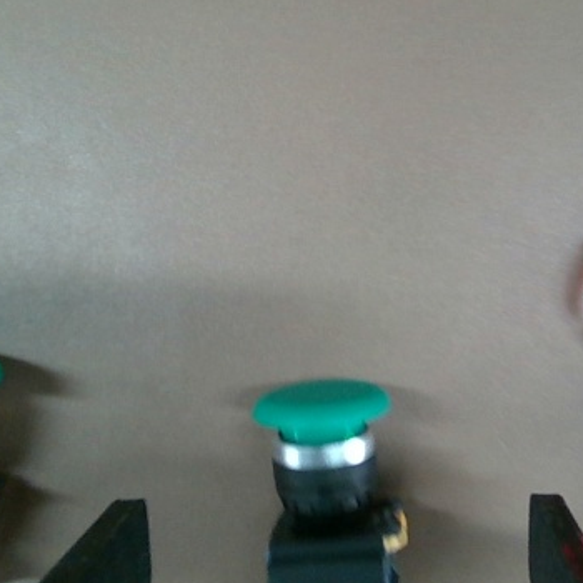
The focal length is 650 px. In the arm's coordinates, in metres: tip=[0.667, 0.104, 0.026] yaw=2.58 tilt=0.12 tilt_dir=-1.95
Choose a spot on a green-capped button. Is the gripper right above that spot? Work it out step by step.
Green-capped button: at (325, 518)
Spot straight below the gripper: (347, 495)
Error right in the picture: about -0.006 m
Error up in the picture: about -0.007 m
Picture right, in the arm's axes = (cos(yaw), sin(yaw)) = (cos(2.58), sin(2.58)) = (-0.846, 0.533)
Picture up, in the arm's axes = (-sin(yaw), cos(yaw)) = (-0.533, -0.846)
Move = error right * picture right + error up * picture up = -0.006 * (-0.846, 0.533) + (-0.007) * (-0.533, -0.846) = (0.009, 0.003) m
Goal = tip + move = (0.667, 0.104) + (0.009, 0.003) = (0.676, 0.107) m
Length of the move = sqrt(0.009^2 + 0.003^2) = 0.009 m
Lined up (within 0.02 m)? 0.009 < 0.02, so yes
